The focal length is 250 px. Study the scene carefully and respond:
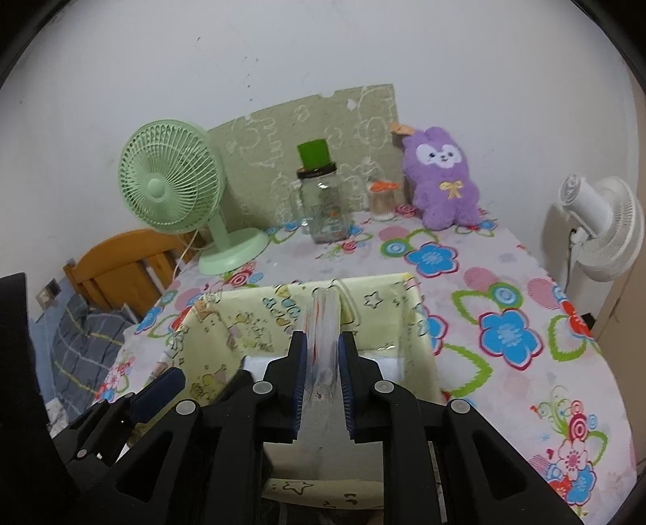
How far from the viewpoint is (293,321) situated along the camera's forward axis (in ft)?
0.709

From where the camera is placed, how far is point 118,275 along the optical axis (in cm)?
72.1

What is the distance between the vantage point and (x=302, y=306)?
207mm

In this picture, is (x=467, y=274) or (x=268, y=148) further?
(x=268, y=148)

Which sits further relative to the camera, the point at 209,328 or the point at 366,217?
the point at 366,217

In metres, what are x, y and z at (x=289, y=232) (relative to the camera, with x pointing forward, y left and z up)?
(0.551, 0.071, 0.100)

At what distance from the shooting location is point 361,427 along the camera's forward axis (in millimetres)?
64

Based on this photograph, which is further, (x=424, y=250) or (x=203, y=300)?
(x=424, y=250)

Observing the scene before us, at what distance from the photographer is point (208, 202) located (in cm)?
37.9

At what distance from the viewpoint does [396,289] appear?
184mm

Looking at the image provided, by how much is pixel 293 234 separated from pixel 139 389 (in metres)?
0.425

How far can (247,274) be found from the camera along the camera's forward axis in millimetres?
441

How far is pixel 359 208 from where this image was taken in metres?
0.560

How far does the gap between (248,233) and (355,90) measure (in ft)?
1.306

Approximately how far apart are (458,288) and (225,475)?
0.315 meters

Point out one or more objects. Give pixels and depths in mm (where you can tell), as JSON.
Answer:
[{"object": "green fan", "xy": [170, 181], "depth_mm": 322}, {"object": "purple plush toy", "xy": [442, 177], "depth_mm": 381}, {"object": "glass jar", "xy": [325, 209]}]

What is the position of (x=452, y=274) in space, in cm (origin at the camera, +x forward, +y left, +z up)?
(30.8, -18.0, 0.3)

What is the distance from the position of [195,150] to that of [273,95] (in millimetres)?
241
